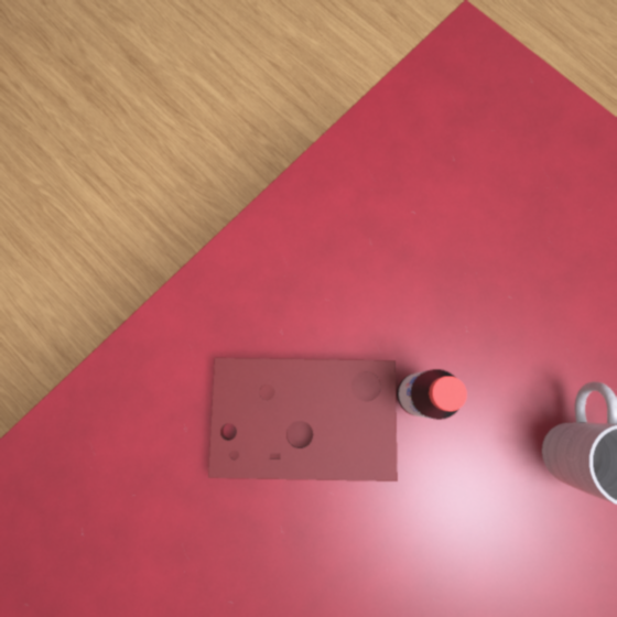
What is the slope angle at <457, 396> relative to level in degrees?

roughly 0 deg

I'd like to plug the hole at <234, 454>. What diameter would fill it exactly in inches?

roughly 0.4 inches

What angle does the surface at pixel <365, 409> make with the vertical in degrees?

roughly 90 deg

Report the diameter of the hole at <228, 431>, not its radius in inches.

roughly 0.7 inches

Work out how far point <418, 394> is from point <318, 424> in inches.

roughly 4.9 inches

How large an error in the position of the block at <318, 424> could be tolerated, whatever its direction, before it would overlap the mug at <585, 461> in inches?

roughly 6.5 inches

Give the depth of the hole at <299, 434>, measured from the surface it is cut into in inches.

roughly 0.5 inches

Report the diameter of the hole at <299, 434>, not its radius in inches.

roughly 1.2 inches

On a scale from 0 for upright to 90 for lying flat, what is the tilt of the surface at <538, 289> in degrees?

roughly 90 deg

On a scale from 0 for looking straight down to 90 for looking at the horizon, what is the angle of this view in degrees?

roughly 11 deg

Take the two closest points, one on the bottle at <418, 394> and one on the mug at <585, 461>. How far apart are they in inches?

roughly 4.8 inches

